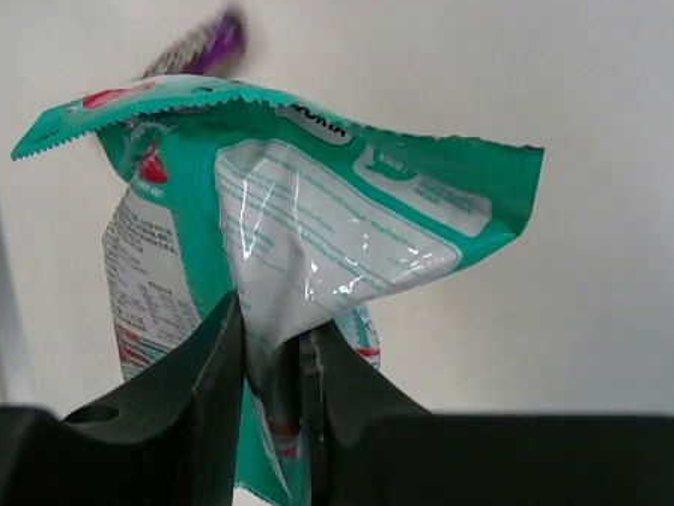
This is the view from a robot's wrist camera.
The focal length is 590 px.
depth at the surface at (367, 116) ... 398 mm.
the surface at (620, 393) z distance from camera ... 364 mm.
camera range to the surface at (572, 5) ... 402 mm.
